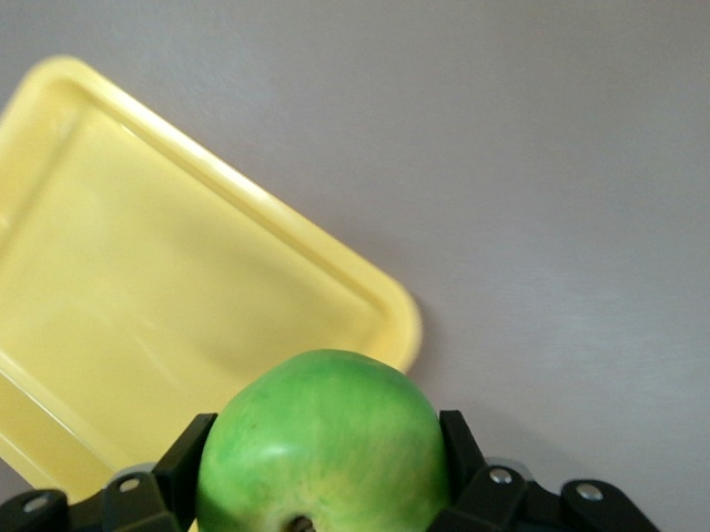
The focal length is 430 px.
the spot at x=398, y=239 camera distance (millimeters): 288
the spot at x=350, y=33 camera distance (millimeters): 295
the spot at x=688, y=20 camera distance (millimeters): 261
the spot at x=643, y=272 camera distance (millimeters): 263
the spot at x=393, y=290 camera distance (millimeters): 257
the spot at x=499, y=75 camera distance (millimeters): 279
the spot at x=227, y=469 camera distance (millimeters): 117
estimated 3D distance, the spot at x=398, y=239 to the spot at x=350, y=33 (millimeters): 147
